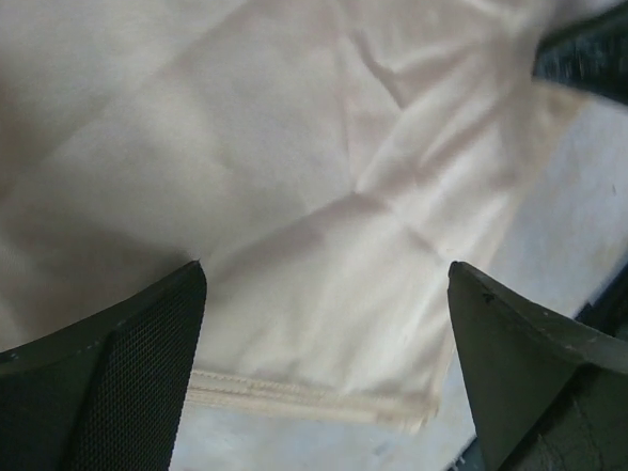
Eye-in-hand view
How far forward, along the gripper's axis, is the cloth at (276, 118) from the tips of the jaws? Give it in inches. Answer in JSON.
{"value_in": 1.7}
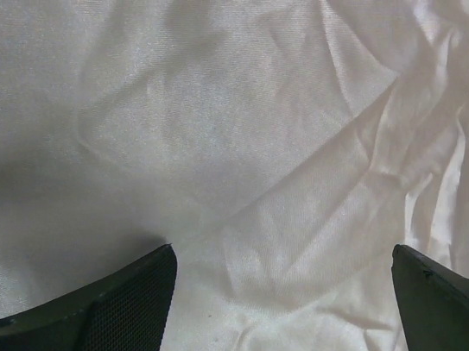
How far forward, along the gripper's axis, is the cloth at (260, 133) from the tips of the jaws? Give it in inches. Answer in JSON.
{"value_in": 2.1}
